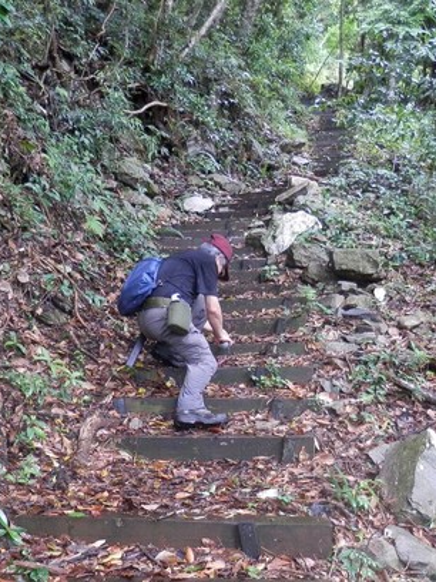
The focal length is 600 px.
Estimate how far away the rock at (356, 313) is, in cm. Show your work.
Endpoints: (340, 312), (376, 314)
Real span ≈ 37.9 cm
Span in the image = √((376 − 340)² + (314 − 312)²) = 36 px
Depth = focal length × real span ÷ span in the image = 600 × 37.9 ÷ 36 = 631.7 cm
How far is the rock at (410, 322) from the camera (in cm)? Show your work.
Endpoints: (396, 322), (424, 320)
Real span ≈ 28.3 cm
Span in the image = √((424 − 396)² + (322 − 320)²) = 28 px
Depth = focal length × real span ÷ span in the image = 600 × 28.3 ÷ 28 = 606.4 cm
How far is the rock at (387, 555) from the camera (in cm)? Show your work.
Endpoints: (370, 539), (402, 569)
Real span ≈ 25.7 cm
Span in the image = √((402 − 370)² + (569 − 539)²) = 44 px
Depth = focal length × real span ÷ span in the image = 600 × 25.7 ÷ 44 = 350.5 cm
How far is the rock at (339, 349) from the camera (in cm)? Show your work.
Endpoints: (324, 347), (358, 349)
Real span ≈ 31.4 cm
Span in the image = √((358 − 324)² + (349 − 347)²) = 34 px
Depth = focal length × real span ÷ span in the image = 600 × 31.4 ÷ 34 = 554.1 cm
